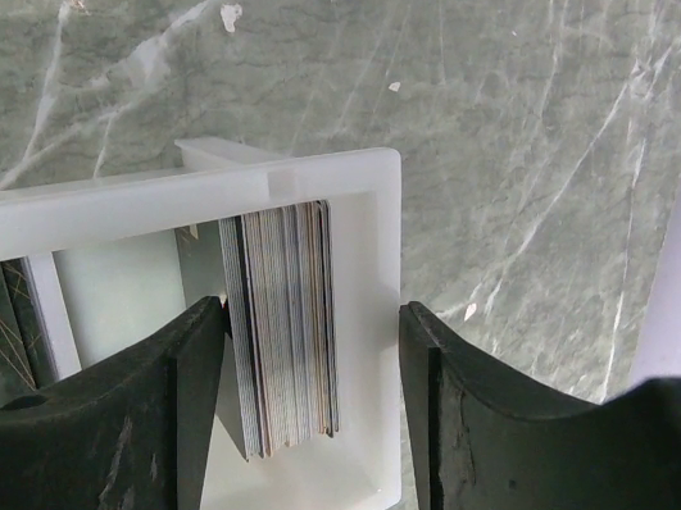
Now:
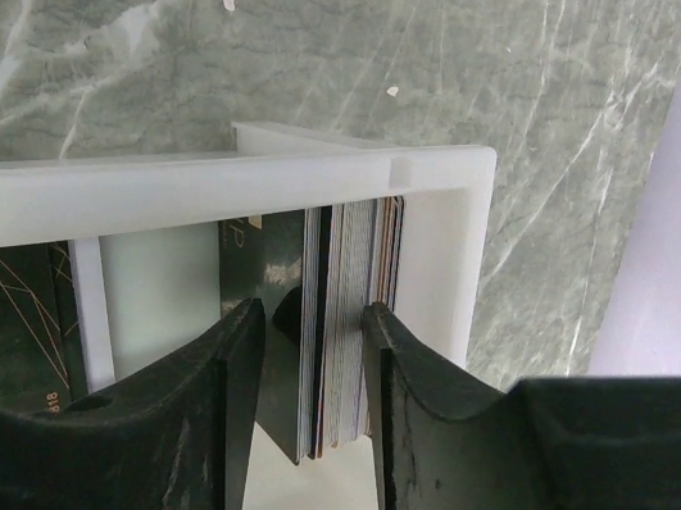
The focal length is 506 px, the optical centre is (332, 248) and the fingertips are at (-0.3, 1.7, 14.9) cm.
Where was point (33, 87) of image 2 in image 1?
[68, 118]
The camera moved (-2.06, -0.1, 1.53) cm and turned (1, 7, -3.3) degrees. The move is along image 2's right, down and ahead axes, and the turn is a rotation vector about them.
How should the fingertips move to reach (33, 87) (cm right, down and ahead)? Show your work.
In image 1: (68, 118)
Lens distortion: small
Corrected for the turn = (68, 118) rotated by (-1, -7, 3.3) degrees = (-6, 100)
Parallax in x = -6 - 33 = -39 px
Pixels from centre = -6 - 332 = -338 px
Depth = (focal length * move right - pixels from centre * move ahead) / parallax = (506 * (-2.06) - (-338) * 1.53) / (-39) = (-1042.36 - (-517.14)) / (-39) = -525.22 / (-39) = 13.5 cm
Right of the camera = (x - centre x) * depth / focal length = (33 - 332) * 13.5 / 506 = -8.0 cm
Down from the camera = (y - centre y) * depth / focal length = (87 - 248) * 13.5 / 506 = -4.3 cm
From the fingertips = (right, down, depth) - fingertips = (-8.0, -4.3, 13.5) - (-0.3, 1.7, 14.9) = (-7.7, -6.0, -1.4) cm
Between the fingers? no
